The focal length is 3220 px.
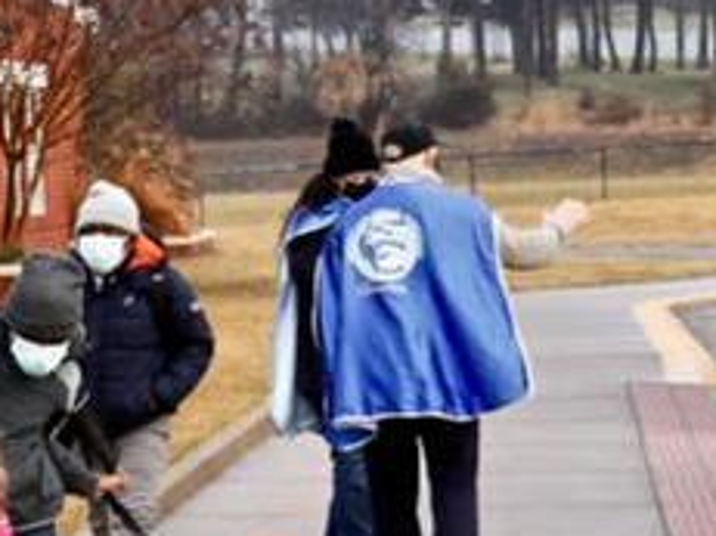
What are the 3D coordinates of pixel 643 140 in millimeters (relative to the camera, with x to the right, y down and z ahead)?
(6827, -3041, 77108)

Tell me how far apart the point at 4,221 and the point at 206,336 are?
95.7 ft

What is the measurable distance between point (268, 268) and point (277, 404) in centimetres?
3223

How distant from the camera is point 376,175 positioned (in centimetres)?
1164

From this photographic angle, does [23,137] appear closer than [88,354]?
No

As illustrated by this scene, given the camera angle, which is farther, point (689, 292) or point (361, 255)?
point (689, 292)

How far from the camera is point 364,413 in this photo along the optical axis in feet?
35.6

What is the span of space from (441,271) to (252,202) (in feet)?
191

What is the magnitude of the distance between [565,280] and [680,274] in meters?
2.14

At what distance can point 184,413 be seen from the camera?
1968 cm

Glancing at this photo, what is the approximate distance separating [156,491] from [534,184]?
2327 inches

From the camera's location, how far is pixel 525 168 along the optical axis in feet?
237

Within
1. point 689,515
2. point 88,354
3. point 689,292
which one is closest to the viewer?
point 88,354

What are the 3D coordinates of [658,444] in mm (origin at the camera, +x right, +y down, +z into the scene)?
(1703, 1001, 18207)

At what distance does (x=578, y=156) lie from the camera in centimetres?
7365

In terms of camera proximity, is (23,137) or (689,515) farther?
(23,137)

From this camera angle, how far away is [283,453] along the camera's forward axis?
18.6 m

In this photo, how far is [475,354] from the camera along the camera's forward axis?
10.8 m

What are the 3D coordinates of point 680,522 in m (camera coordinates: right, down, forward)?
(1.46, 1.15, 14.51)

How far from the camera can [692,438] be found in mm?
18599

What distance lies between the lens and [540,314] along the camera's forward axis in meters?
33.2

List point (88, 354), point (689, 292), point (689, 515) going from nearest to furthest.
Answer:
1. point (88, 354)
2. point (689, 515)
3. point (689, 292)

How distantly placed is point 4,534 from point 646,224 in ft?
160
